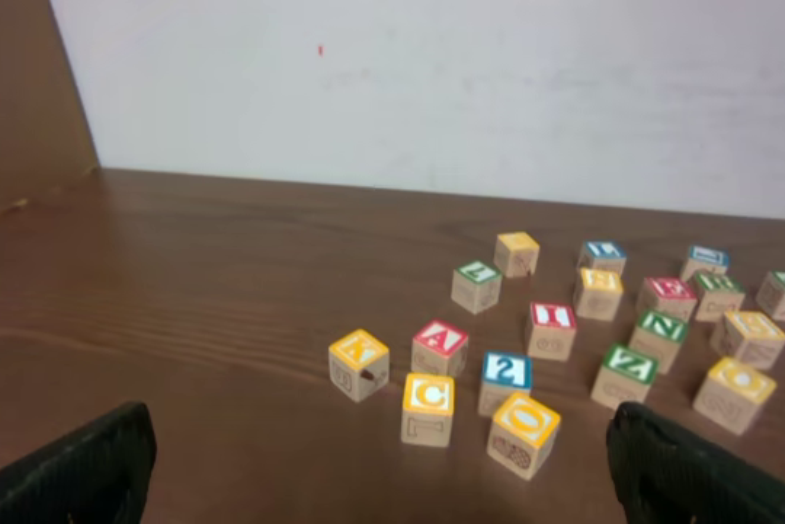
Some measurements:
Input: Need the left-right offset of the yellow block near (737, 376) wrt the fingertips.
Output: 22.8 cm right.
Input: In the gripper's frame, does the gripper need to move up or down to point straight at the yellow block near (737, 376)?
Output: Down.
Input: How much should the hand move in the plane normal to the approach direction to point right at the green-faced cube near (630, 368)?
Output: 16.3 cm right / 12.1 cm down.
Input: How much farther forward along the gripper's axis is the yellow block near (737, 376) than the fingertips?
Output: 16.4 cm.
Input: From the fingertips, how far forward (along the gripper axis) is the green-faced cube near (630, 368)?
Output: 17.0 cm.
